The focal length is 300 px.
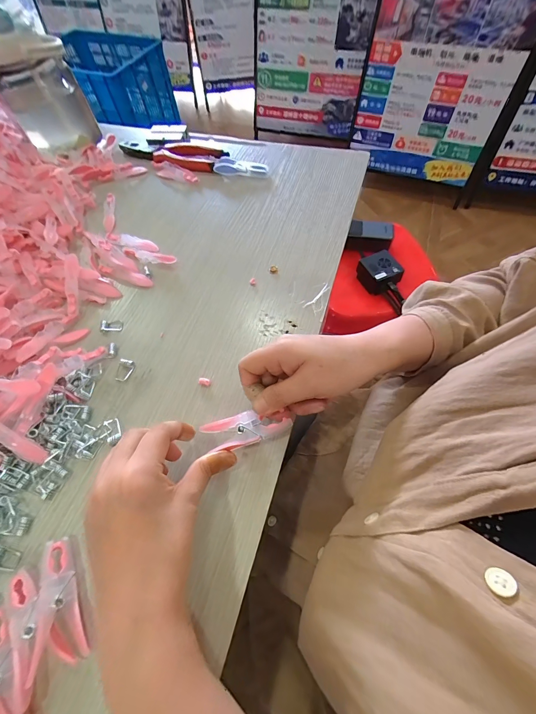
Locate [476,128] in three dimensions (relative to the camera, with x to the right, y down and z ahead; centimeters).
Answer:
(102.8, -112.7, 145.8)

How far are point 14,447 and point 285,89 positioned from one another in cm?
248.5

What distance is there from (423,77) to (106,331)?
2.30 meters

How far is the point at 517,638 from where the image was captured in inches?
4.43

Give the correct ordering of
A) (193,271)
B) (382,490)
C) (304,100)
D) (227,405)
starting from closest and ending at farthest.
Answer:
(382,490), (227,405), (193,271), (304,100)

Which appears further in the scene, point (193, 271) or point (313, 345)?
point (193, 271)

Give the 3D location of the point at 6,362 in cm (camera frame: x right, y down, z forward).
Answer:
(-27.4, 0.5, 31.1)

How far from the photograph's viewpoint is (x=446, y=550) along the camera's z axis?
15.0cm

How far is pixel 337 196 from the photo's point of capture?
1.395 ft

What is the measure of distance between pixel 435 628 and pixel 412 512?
5.1 cm

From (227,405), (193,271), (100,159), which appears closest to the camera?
(227,405)

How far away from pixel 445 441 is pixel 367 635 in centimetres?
12.6

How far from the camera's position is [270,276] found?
0.36 metres

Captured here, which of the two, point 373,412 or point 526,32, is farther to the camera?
point 526,32

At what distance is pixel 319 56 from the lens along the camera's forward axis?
6.340 ft

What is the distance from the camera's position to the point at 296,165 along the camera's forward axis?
1.506ft

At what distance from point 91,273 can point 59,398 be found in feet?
0.53

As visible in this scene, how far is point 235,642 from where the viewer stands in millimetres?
341

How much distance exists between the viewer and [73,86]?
1.608 feet

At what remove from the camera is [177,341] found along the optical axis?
32.8 centimetres

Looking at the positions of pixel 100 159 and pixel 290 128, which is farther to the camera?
pixel 290 128

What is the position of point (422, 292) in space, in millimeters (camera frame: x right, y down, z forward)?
(168, -70, 322)

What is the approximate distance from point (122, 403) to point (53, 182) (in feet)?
1.23
